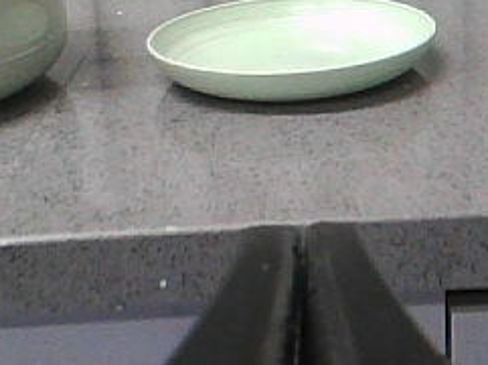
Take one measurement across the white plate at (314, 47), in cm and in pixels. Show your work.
Physical span ~ 18.8 cm
Edges: (148, 47), (426, 47)
Span in pixels = 426 - 148 = 278 px
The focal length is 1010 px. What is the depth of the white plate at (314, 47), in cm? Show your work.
Distance from the camera = focal length * physical span / span in pixels = 1010 * 18.8 / 278 = 68.3 cm
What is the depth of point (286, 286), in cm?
10.0
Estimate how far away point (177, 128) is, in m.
0.596
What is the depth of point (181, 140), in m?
0.578
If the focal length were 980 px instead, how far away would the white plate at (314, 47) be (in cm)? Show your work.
Distance from the camera = focal length * physical span / span in pixels = 980 * 18.8 / 278 = 66.3 cm
